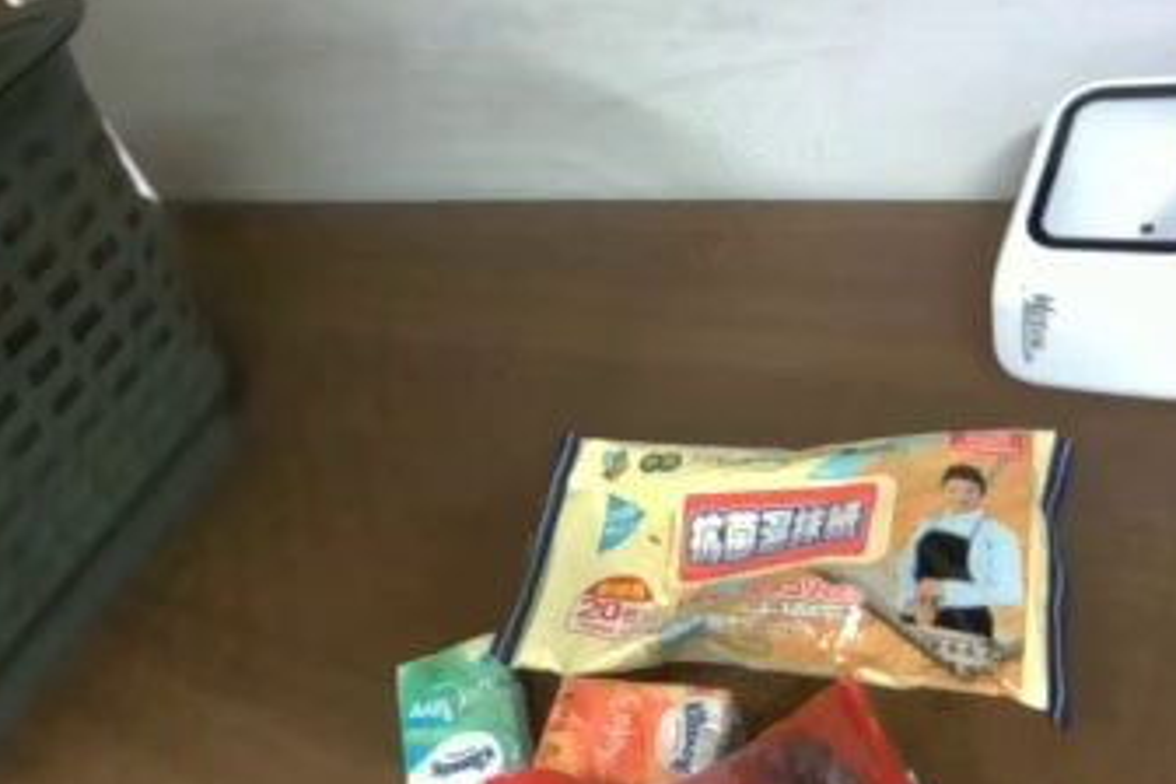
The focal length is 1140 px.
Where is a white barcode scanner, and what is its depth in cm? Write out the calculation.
Position in the image: (1132, 229)
Edges: (1089, 390), (1171, 79)
Span in pixels = sqrt((1171 - 1089)^2 + (390 - 79)^2) = 322 px
Real span: about 13.9 cm
Distance from the camera = focal length * real span / span in pixels = 1140 * 13.9 / 322 = 49.2 cm
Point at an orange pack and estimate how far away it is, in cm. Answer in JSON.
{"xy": [635, 733], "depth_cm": 44.9}
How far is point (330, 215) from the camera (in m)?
0.958
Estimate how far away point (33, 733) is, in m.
0.643
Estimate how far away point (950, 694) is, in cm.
43.8
